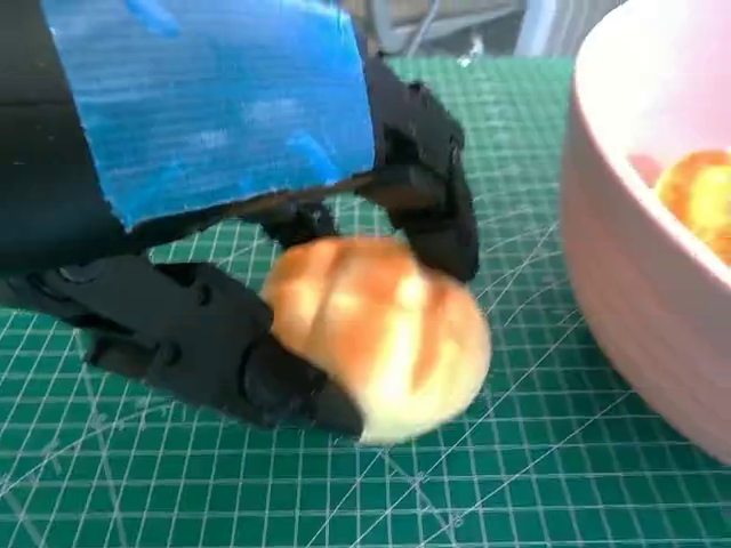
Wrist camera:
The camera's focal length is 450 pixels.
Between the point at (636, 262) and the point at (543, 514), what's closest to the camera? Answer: The point at (636, 262)
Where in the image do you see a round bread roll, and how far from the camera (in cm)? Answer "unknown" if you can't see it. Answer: (383, 338), 12.6 cm
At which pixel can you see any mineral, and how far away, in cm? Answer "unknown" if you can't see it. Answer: unknown
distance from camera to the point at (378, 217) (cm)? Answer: 22.4 cm
